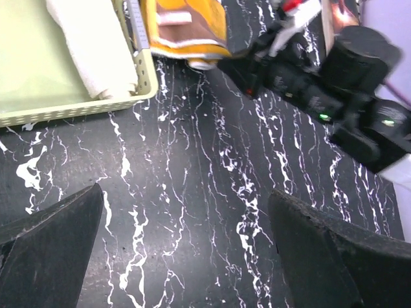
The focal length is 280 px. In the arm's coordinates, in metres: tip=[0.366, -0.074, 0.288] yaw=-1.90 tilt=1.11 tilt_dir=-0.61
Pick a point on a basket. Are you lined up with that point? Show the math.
Basket: at (35, 114)
Spot straight below the gripper: (89, 196)
Offset right in the image ≈ -0.074 m
Offset up in the image ≈ 0.085 m
Image right, in the arm's axes = (cos(yaw), sin(yaw)) = (cos(-1.90), sin(-1.90)) = (-0.323, -0.946)
Image up, in the arm's axes = (-sin(yaw), cos(yaw)) = (0.946, -0.323)
Move = offset right * image right + offset up * image up = -0.074 * (-0.323, -0.946) + 0.085 * (0.946, -0.323) = (0.104, 0.043) m
Target = tip + move = (0.366, -0.074) + (0.104, 0.043) = (0.470, -0.031) m
Length of the move = sqrt(0.104^2 + 0.043^2) = 0.113 m
Lined up (within 0.02 m)? 0.113 >= 0.02, so no
